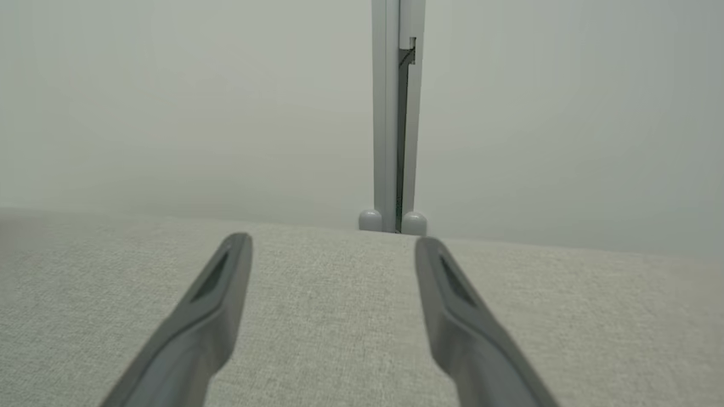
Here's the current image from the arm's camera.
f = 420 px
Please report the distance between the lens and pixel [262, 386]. 214 millimeters
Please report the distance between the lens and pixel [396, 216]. 680 millimeters
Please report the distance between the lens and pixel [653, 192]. 573 millimeters
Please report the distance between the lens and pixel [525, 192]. 613 millimeters
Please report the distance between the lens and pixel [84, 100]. 701 millimeters
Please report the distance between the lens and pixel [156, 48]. 632 millimeters
